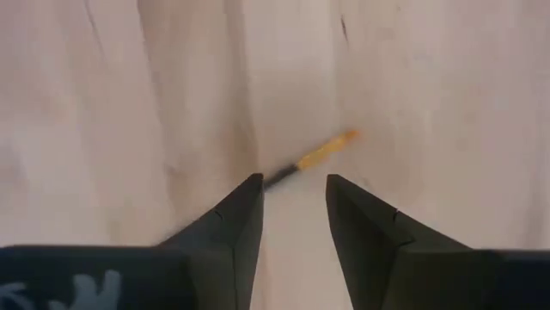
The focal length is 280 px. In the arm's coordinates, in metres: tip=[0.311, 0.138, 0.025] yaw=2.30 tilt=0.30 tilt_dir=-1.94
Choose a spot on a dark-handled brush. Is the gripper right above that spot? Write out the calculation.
Dark-handled brush: at (320, 155)
Spot straight below the gripper: (302, 186)
Offset right in the image ~ 0.008 m
Offset up in the image ~ 0.016 m
Image right, in the arm's axes = (cos(yaw), sin(yaw)) = (cos(2.30), sin(2.30)) = (-0.666, 0.746)
Image up, in the arm's axes = (-sin(yaw), cos(yaw)) = (-0.746, -0.666)
Move = offset right * image right + offset up * image up = 0.008 * (-0.666, 0.746) + 0.016 * (-0.746, -0.666) = (-0.017, -0.005) m
Target = tip + move = (0.311, 0.138) + (-0.017, -0.005) = (0.294, 0.133) m
Distance to move = sqrt((-0.017)**2 + (-0.005)**2) = 0.018 m
Lined up (within 0.02 m)? 0.018 < 0.02, so yes
